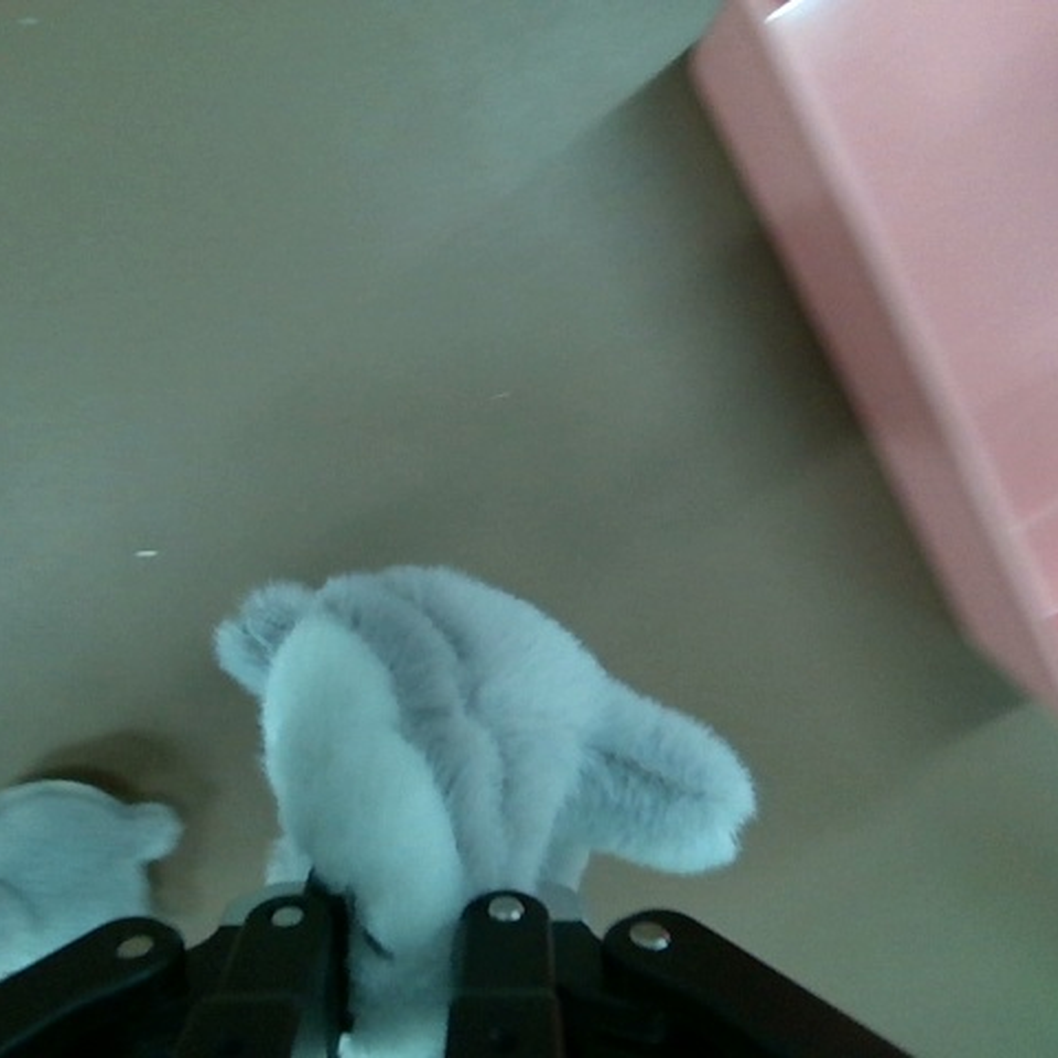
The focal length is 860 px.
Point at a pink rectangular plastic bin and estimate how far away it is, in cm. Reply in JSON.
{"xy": [955, 164], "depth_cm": 33.8}
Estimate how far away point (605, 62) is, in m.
0.33
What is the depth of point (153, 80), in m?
0.33
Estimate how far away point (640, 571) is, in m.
0.38
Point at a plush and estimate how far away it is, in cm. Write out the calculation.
Location: (455, 750)
Opposite edges: (266, 877), (595, 658)
Span in the image = sqrt((595 - 266)^2 + (877 - 658)^2) = 395 px
True span: about 6.5 cm
Depth = focal length * true span / span in the image = 860 * 6.5 / 395 = 14.2 cm
